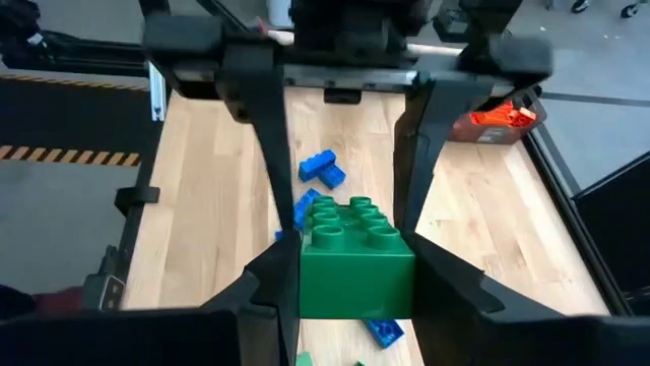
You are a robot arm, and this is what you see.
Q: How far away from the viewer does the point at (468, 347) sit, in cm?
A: 6.3
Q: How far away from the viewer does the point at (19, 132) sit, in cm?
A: 142.3
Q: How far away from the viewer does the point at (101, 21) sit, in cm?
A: 192.8
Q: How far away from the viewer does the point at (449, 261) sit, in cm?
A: 8.0
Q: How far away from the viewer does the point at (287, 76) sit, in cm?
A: 15.6
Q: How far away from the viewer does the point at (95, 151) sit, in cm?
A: 142.7
